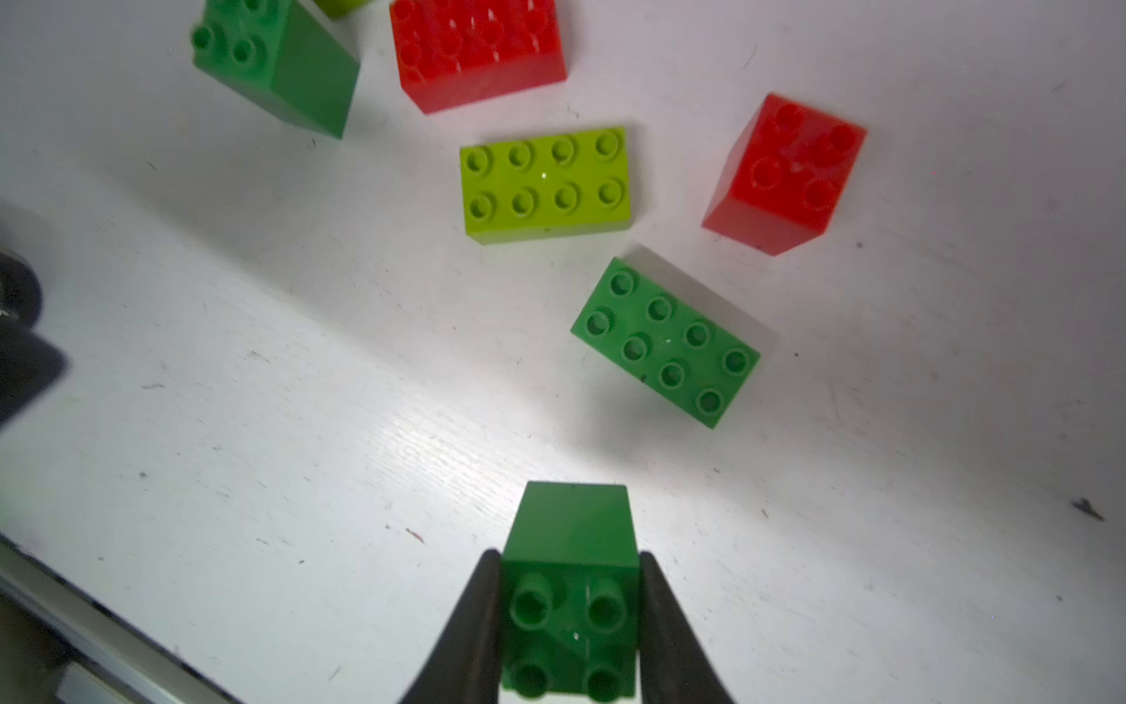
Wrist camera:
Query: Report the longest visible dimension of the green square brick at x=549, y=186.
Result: Roughly 0.063 m
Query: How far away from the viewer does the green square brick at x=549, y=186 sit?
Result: Roughly 0.149 m
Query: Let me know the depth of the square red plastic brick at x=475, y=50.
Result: Roughly 0.150 m
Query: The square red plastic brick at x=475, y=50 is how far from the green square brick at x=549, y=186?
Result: Roughly 0.057 m
